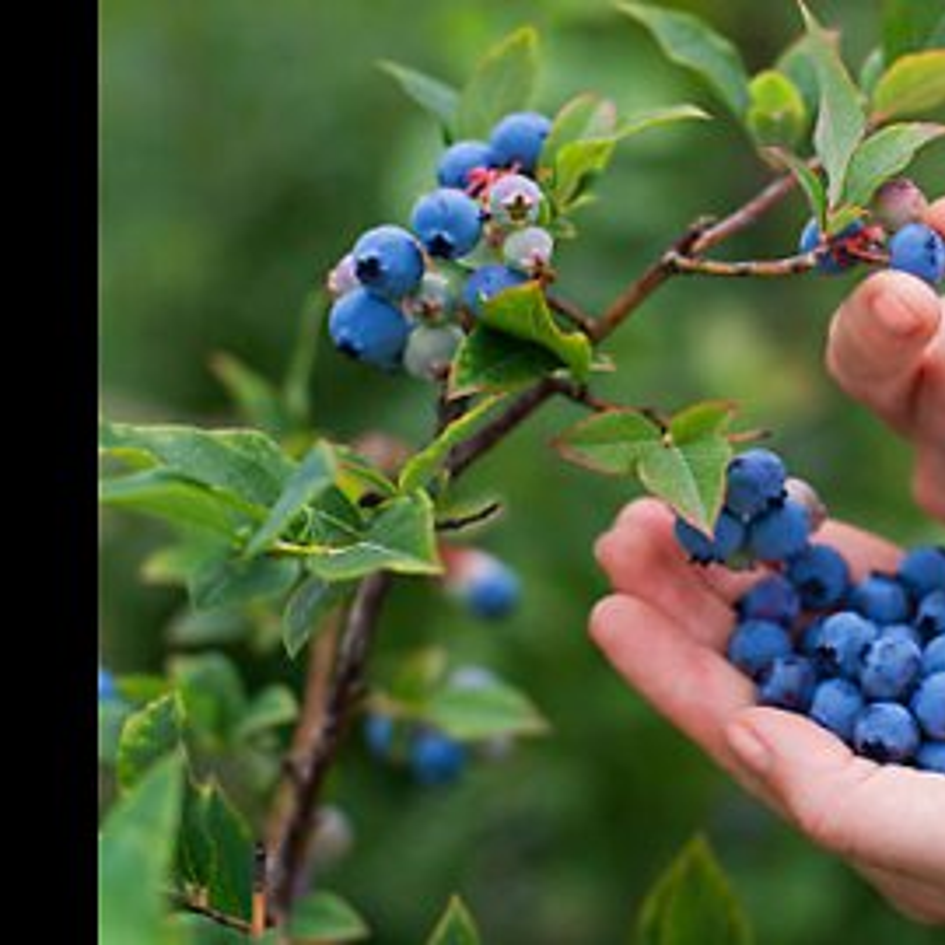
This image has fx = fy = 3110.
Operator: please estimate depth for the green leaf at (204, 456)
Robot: Roughly 70.0 cm.
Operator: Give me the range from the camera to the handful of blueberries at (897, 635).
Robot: Roughly 78.1 cm.
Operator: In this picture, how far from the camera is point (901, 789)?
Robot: Roughly 71.6 cm.
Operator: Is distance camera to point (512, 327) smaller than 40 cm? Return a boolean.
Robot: False
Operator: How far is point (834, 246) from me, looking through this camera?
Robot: Roughly 72.9 cm.
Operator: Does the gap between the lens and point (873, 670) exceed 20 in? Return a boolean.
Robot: True
